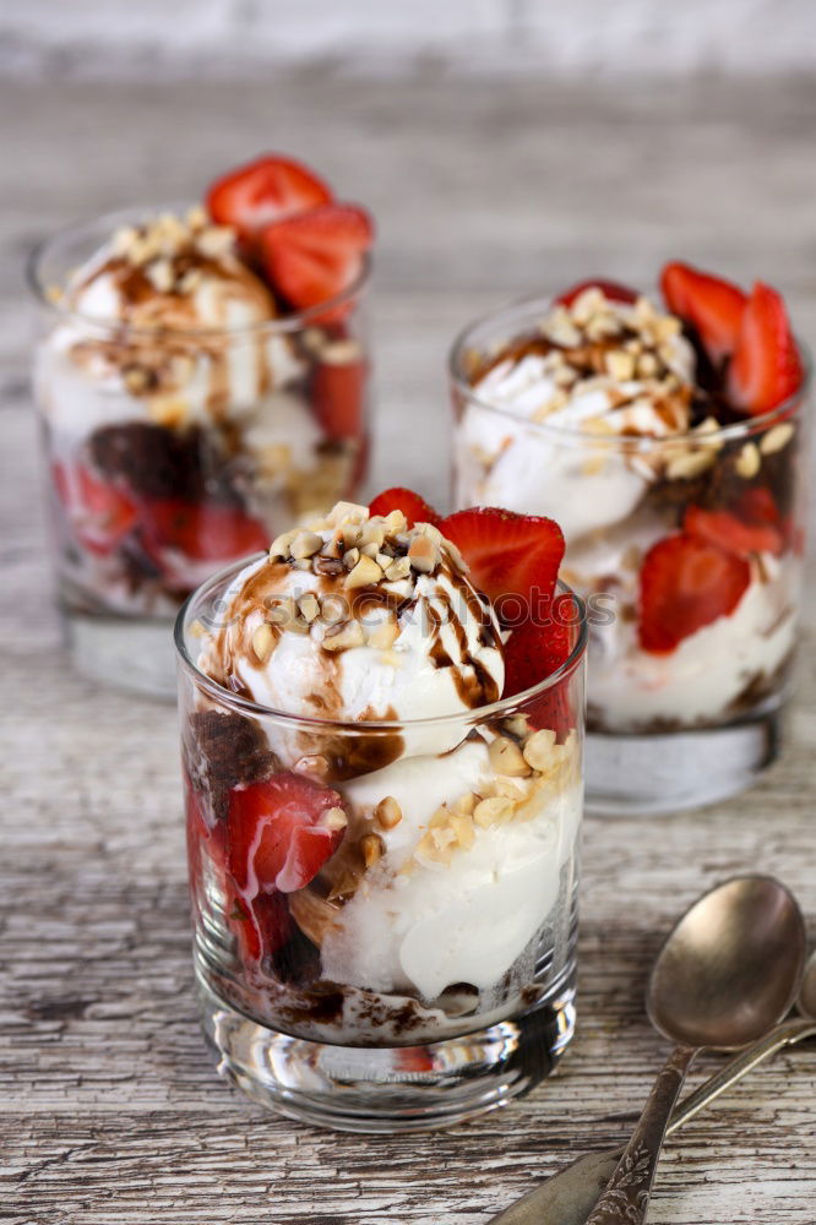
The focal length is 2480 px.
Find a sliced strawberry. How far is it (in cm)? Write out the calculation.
Location: (540, 664)
Opposite edges: (543, 727), (558, 597)
Apparent span = √((558 − 543)² + (727 − 597)²) = 131 px
Physical span ≈ 2.5 cm
Distance from the camera = focal length × physical span ÷ apparent span = 2480 × 2.5 ÷ 131 = 47.3 cm
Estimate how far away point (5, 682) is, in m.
0.647
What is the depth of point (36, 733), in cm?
62.4
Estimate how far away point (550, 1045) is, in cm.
49.5
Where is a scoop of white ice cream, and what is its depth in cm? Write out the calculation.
Location: (359, 631)
Opposite edges: (224, 616), (501, 648)
Apparent span = √((501 − 224)² + (648 − 616)²) = 279 px
Physical span ≈ 5.2 cm
Distance from the camera = focal length × physical span ÷ apparent span = 2480 × 5.2 ÷ 279 = 46.2 cm
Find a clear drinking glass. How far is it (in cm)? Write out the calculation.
Location: (387, 902)
Opposite edges: (235, 569), (431, 1122)
Apparent span = √((431 − 235)² + (1122 − 569)²) = 587 px
Physical span ≈ 11.0 cm
Distance from the camera = focal length × physical span ÷ apparent span = 2480 × 11.0 ÷ 587 = 46.5 cm
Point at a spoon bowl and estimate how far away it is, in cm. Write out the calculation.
Location: (729, 965)
Opposite edges: (674, 1041), (785, 888)
Apparent span = √((785 − 674)² + (1041 − 888)²) = 189 px
Physical span ≈ 4.0 cm
Distance from the camera = focal length × physical span ÷ apparent span = 2480 × 4.0 ÷ 189 = 52.5 cm
